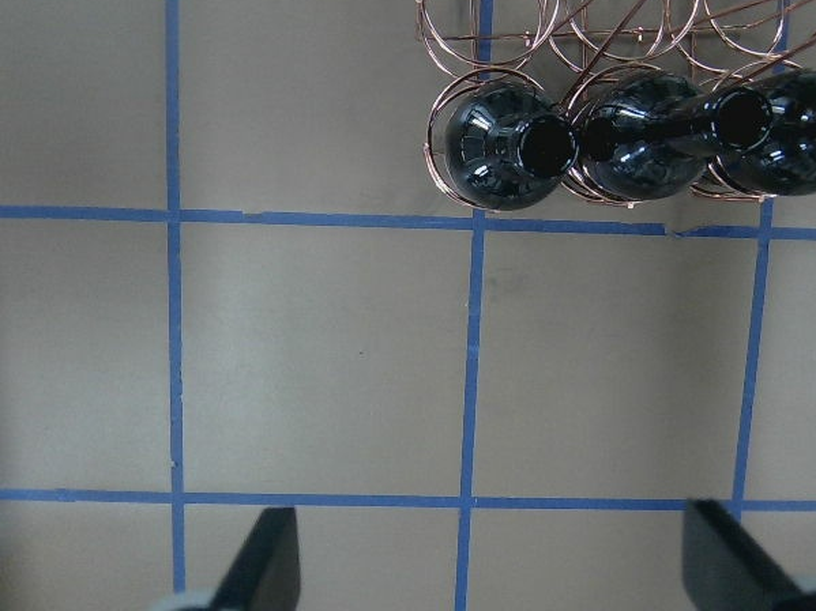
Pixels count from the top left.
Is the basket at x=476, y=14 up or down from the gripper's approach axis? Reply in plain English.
In the tool frame, pointing straight at the basket at x=476, y=14 requires the gripper to move up.
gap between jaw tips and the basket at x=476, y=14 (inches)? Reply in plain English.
About 16.7 in from the basket at x=476, y=14.
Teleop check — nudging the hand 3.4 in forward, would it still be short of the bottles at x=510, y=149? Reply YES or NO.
YES
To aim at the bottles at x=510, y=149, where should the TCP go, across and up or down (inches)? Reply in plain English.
Move 0.7 in to the right and 4.2 in up to align with the bottles at x=510, y=149.
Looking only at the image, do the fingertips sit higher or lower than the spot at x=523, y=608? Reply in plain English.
In the image, the fingertips appear higher than the spot at x=523, y=608.
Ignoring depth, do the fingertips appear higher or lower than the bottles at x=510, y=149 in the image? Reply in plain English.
The fingertips are lower in the image.
